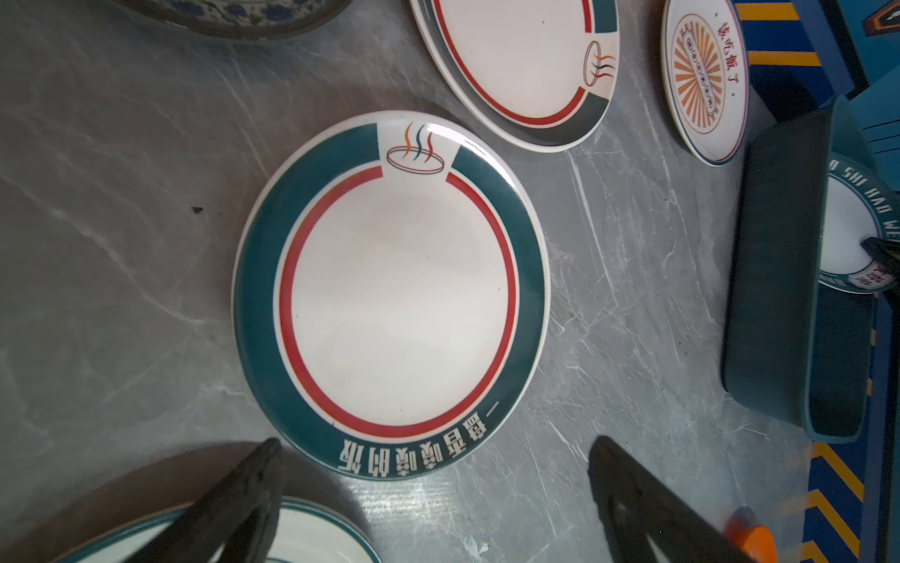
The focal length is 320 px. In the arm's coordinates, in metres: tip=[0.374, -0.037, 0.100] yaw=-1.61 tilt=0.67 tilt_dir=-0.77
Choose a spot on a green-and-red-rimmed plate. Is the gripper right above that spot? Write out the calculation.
Green-and-red-rimmed plate: pixel (394, 301)
Going straight down, the gripper lands at: (361, 379)
Error right in the picture ≈ 0.021 m
Error up in the picture ≈ 0.038 m
Picture right, in the arm's axes = (cos(yaw), sin(yaw)) = (cos(-1.61), sin(-1.61)) = (-0.039, -0.999)
Picture up, in the arm's axes = (-sin(yaw), cos(yaw)) = (0.999, -0.039)
Move = error right × picture right + error up × picture up = 0.021 × (-0.039, -0.999) + 0.038 × (0.999, -0.039) = (0.037, -0.022) m
New position = tip + move = (0.374, -0.037) + (0.037, -0.022) = (0.411, -0.059) m
Distance to move = √(0.037² + (-0.022)²) = 0.043 m
Lined up (within 0.02 m)? 0.043 ≥ 0.02, so no
